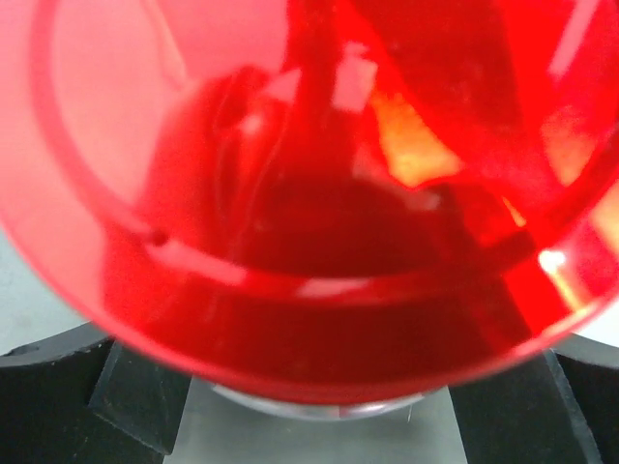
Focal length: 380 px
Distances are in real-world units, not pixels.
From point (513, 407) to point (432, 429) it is 6.0 centimetres.
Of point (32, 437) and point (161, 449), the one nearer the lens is point (32, 437).
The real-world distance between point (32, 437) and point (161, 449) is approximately 5.1 centimetres.
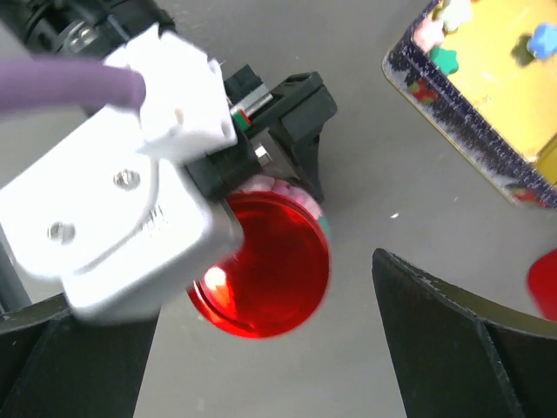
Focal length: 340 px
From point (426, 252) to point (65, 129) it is 30.2 centimetres.
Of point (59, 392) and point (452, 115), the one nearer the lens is point (59, 392).
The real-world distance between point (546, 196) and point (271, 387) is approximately 25.3 centimetres.
